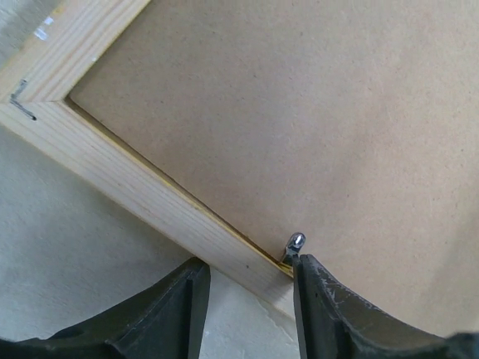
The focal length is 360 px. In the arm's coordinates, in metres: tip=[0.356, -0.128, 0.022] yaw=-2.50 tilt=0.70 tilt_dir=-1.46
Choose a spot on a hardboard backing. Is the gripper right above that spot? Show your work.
Hardboard backing: at (390, 126)
Going straight down, the gripper lands at: (251, 262)
Gap right in the image ≈ 0.078 m
Gap up in the image ≈ 0.054 m
Image right, in the arm's axes = (cos(yaw), sin(yaw)) = (cos(-2.50), sin(-2.50)) = (-0.801, -0.598)
Image up, in the arm's axes = (-sin(yaw), cos(yaw)) = (0.598, -0.801)
Move = gap right × image right + gap up × image up = 0.078 × (-0.801, -0.598) + 0.054 × (0.598, -0.801) = (-0.030, -0.090) m
New position = tip + move = (0.356, -0.128) + (-0.030, -0.090) = (0.326, -0.218) m
Length of the move = √((-0.030)² + (-0.090)²) = 0.095 m
Lined up (within 0.02 m)? 0.095 ≥ 0.02, so no
